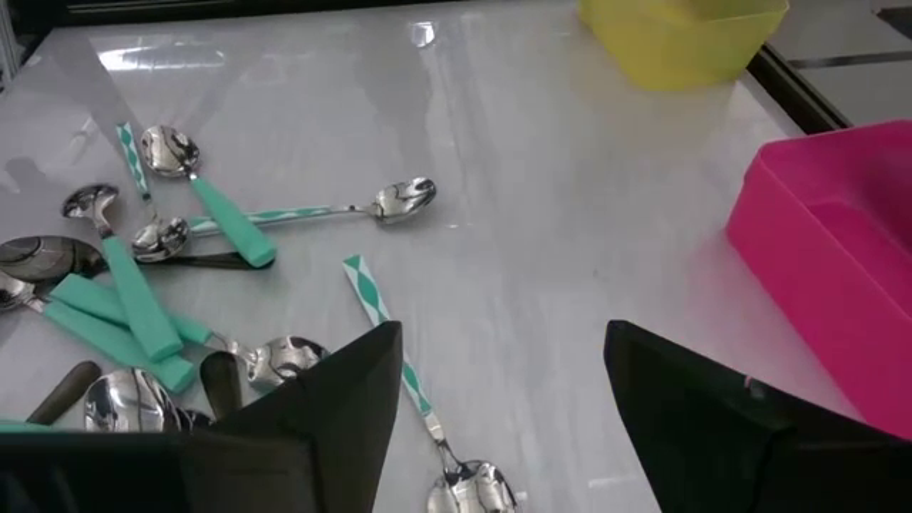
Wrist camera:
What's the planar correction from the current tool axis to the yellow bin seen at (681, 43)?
181 millimeters right / 92 millimeters up.
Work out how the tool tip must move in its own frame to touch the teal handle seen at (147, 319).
191 millimeters left / 70 millimeters down / 139 millimeters forward.
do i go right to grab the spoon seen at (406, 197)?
No.
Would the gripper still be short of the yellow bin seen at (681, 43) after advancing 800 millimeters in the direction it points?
No.
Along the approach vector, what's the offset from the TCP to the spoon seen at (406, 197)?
Approximately 228 millimeters.
